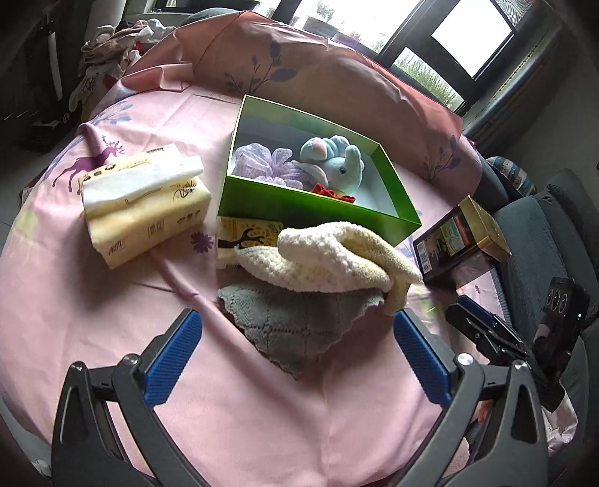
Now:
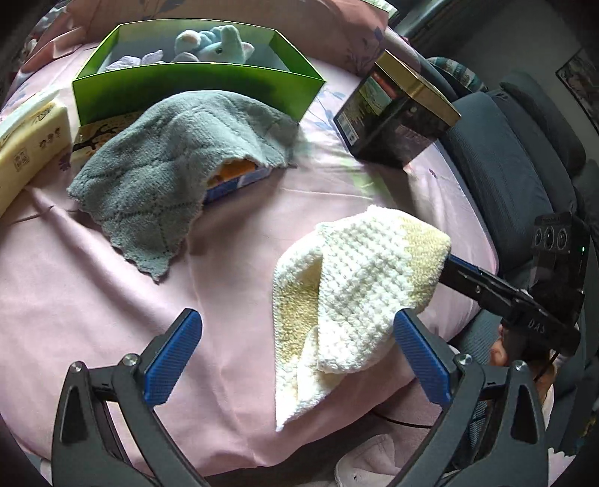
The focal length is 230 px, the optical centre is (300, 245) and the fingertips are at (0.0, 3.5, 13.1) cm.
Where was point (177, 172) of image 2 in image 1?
[327, 308]
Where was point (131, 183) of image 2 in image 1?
[284, 306]
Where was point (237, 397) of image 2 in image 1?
[333, 454]
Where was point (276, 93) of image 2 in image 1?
[384, 227]
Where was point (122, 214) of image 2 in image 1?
[272, 328]
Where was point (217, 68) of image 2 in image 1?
[350, 208]
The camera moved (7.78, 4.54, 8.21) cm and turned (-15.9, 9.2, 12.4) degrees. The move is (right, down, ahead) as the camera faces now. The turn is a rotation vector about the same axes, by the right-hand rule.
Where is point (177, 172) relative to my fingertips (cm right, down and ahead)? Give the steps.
In image 1: (327, 308)
Lens distortion: too large to triangulate
Depth by eye ≈ 12.8 cm
Right of the camera ≈ -8.0 cm
Down from the camera ≈ -4.7 cm
From the fingertips = (right, down, depth) − fingertips = (-8.0, -4.7, 12.8) − (0.0, 3.5, 13.1) = (-8.0, -8.2, -0.3) cm
Is that point where the fingertips would close? no
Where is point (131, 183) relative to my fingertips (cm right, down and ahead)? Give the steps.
In image 1: (284, 306)
Lens distortion: too large to triangulate
Depth by eye ≈ 12.1 cm
Right of the camera ≈ -11.5 cm
Down from the camera ≈ -4.2 cm
From the fingertips = (right, down, depth) − fingertips = (-11.5, -4.2, 12.1) − (0.0, 3.5, 13.1) = (-11.5, -7.7, -1.0) cm
Is that point where the fingertips would close? no
